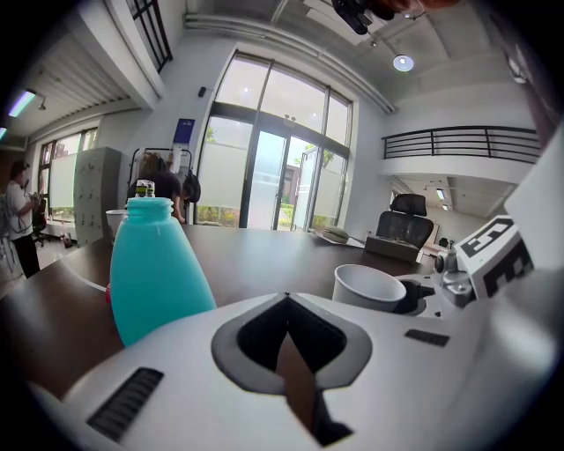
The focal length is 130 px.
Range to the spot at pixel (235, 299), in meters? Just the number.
0.171
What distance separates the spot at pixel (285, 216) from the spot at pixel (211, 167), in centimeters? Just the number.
193.9
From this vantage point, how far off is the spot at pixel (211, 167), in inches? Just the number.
85.9
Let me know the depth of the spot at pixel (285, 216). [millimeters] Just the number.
3269
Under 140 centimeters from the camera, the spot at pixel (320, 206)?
no
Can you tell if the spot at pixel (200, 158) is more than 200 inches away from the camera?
no
